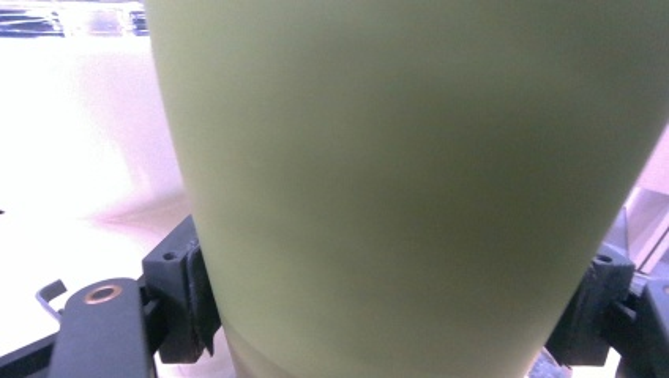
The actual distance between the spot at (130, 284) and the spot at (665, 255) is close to 1.907 m.
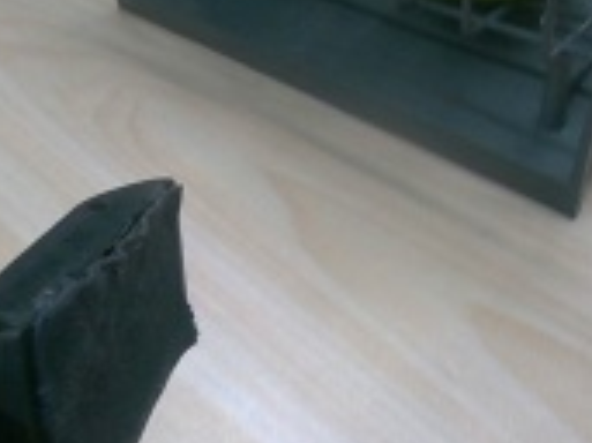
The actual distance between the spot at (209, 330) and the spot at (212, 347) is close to 0.006 m.
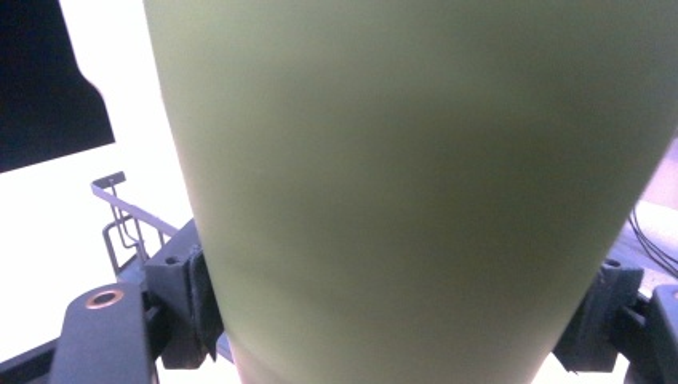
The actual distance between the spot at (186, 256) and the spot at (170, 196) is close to 0.184 m.
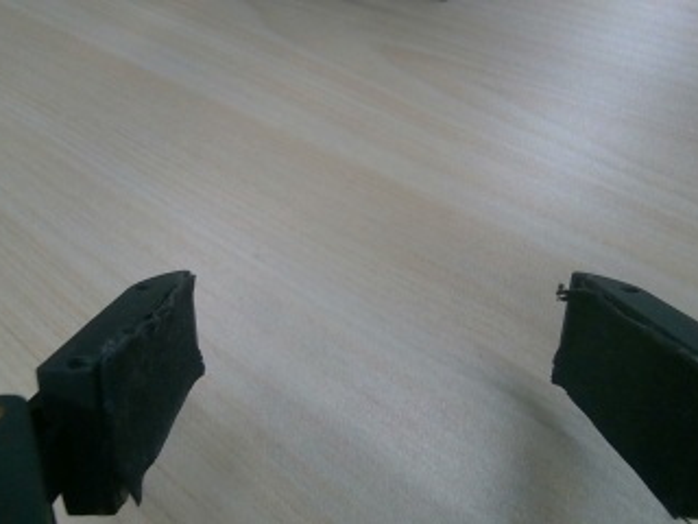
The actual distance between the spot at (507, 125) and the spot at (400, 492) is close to 0.128 m.
